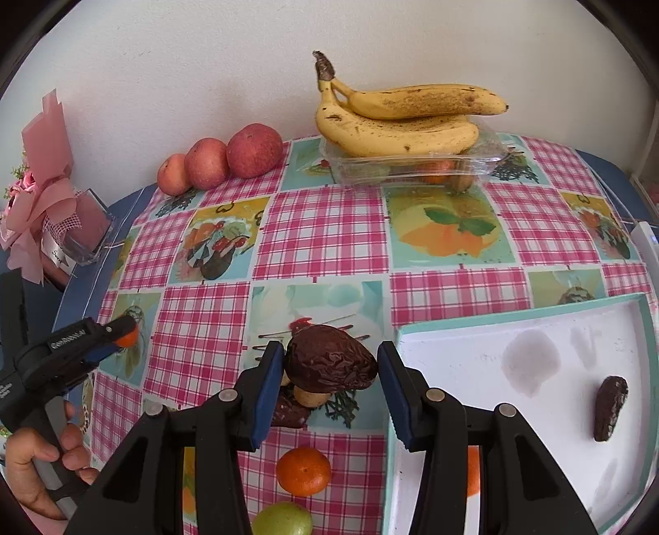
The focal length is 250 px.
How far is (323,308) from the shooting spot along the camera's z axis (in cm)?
20.3

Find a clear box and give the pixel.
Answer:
[412, 164]

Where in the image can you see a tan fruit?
(307, 397)

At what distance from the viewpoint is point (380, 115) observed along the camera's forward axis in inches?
8.31

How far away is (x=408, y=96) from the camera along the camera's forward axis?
19.0 centimetres

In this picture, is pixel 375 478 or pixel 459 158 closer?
pixel 375 478

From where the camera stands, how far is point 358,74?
0.254 m

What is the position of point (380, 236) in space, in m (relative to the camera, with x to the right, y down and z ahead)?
(0.047, -0.042, 0.220)

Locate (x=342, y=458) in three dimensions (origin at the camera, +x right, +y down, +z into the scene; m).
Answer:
(0.010, 0.124, 0.147)

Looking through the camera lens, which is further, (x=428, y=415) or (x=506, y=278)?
(x=506, y=278)

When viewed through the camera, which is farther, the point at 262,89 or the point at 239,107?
the point at 239,107

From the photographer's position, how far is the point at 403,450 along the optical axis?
139 mm

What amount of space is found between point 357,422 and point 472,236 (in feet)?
0.599

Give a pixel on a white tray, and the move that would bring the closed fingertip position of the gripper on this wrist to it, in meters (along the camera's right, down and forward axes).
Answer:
[515,321], offset (0.139, -0.008, 0.021)

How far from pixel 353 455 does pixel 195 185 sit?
38.3cm

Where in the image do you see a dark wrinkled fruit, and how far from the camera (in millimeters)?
(330, 364), 108 millimeters

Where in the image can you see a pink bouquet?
(53, 218)

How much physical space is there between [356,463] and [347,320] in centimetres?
11.0

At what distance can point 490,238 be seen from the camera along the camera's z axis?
7.66 inches

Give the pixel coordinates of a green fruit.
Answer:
(282, 520)

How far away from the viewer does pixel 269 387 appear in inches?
3.33

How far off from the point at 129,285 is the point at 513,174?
1.760 ft

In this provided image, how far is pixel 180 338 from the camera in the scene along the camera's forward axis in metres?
0.220
